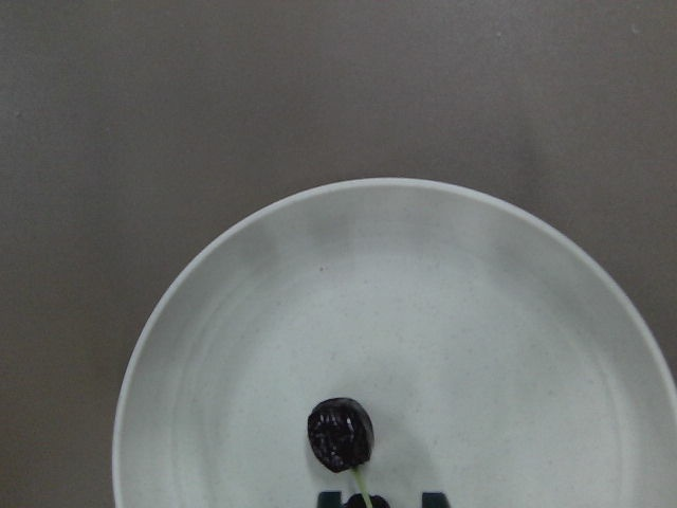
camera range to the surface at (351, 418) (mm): 182
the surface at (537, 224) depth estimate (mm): 165
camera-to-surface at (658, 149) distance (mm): 191
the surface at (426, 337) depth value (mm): 192
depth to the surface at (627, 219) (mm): 190
